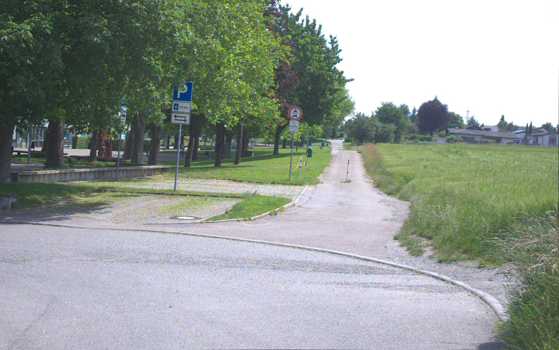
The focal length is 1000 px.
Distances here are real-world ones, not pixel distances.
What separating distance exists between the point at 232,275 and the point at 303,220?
11.8m

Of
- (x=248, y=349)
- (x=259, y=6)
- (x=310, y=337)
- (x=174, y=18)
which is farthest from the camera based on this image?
(x=259, y=6)

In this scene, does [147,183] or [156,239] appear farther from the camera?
[147,183]

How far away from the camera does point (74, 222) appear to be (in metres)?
22.7

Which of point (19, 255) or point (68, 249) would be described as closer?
point (19, 255)

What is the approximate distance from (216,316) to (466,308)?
2.71m

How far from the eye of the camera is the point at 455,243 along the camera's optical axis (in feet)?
53.8

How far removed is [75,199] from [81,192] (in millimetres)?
1308

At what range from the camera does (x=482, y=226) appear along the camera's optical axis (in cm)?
1608

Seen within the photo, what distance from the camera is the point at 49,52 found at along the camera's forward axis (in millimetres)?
23499

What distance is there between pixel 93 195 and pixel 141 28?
6459 mm

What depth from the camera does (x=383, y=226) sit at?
2281 centimetres

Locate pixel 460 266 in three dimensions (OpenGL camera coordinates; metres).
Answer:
(2.66, -1.36, -14.50)

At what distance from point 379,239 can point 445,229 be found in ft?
4.46

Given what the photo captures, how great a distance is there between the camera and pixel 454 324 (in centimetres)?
941

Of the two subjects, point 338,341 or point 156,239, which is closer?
point 338,341

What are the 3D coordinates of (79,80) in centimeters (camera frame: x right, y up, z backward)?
(-531, 241, -2677)

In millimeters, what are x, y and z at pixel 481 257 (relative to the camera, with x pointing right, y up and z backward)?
(3036, -1263, -14829)

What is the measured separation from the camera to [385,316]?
32.2 feet

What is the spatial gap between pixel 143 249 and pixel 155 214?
27.2 feet

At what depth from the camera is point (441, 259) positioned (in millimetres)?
15341

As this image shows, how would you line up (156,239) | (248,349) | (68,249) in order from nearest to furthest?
1. (248,349)
2. (68,249)
3. (156,239)

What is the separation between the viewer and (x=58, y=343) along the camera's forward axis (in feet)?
27.3
